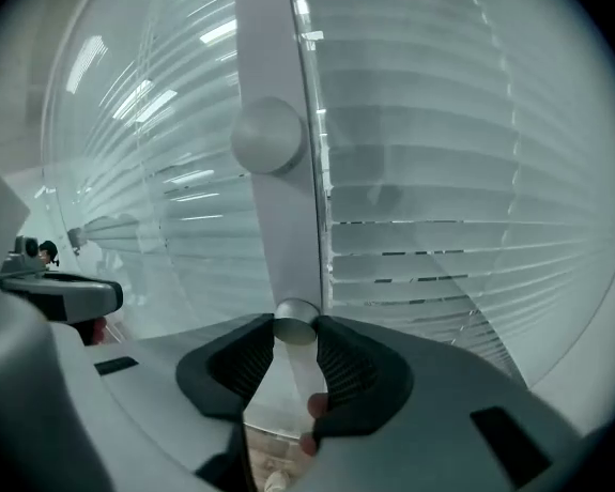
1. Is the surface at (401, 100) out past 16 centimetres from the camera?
no
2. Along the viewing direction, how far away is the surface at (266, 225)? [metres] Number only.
0.091
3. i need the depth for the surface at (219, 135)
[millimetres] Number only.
106
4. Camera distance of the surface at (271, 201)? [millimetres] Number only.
86
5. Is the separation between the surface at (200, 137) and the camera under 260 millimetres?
yes
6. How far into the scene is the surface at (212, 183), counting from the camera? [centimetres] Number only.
12.3
